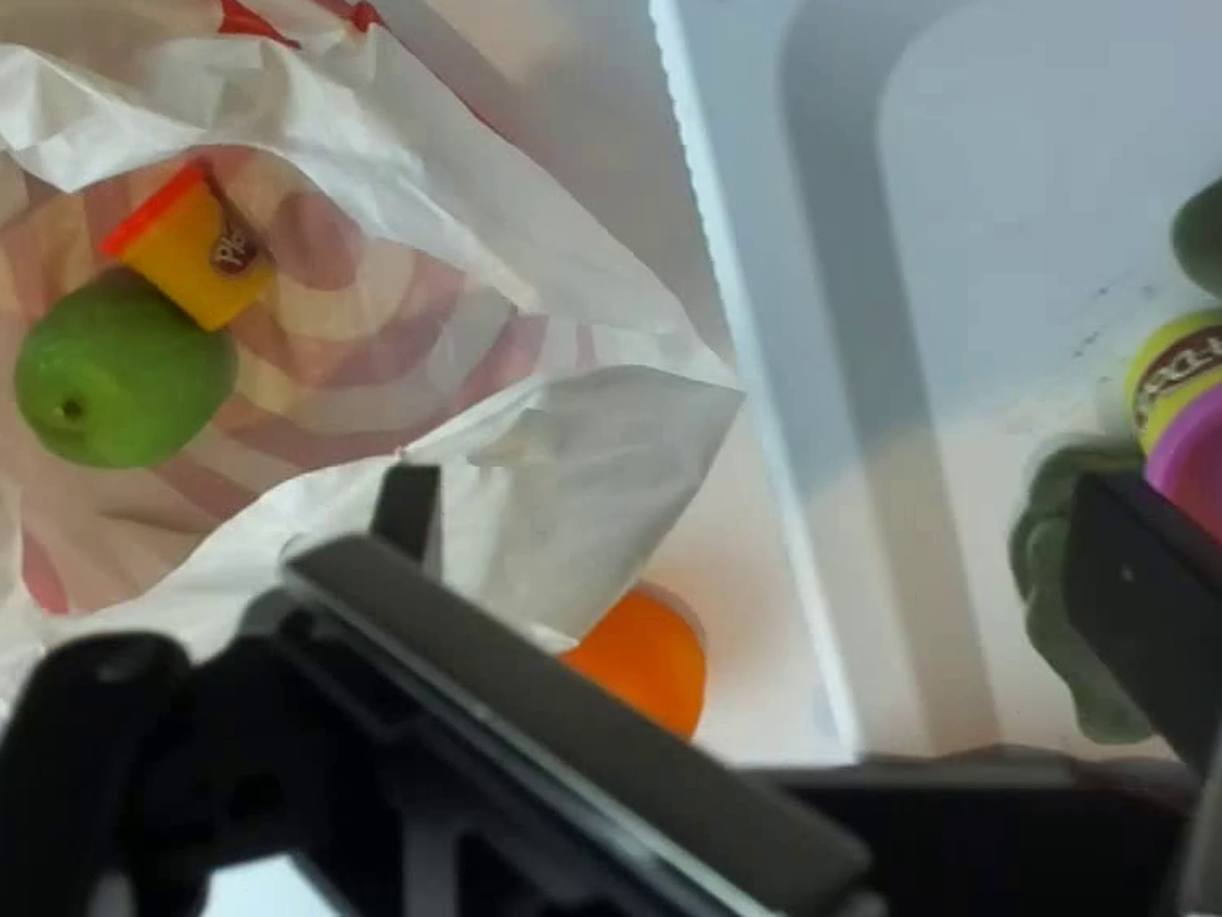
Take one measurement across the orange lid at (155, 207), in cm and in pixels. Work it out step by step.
Real span ≈ 5.3 cm
Edges: (103, 251), (205, 167)
Span in the image = √((205 − 103)² + (251 − 167)²) = 132 px
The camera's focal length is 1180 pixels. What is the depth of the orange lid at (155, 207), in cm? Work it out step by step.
Depth = focal length × real span / span in the image = 1180 × 5.3 / 132 = 47.4 cm
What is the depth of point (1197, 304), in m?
0.279
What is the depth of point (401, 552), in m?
0.128
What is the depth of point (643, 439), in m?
0.307
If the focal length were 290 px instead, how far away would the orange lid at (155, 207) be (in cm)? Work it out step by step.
Depth = focal length × real span / span in the image = 290 × 5.3 / 132 = 11.6 cm
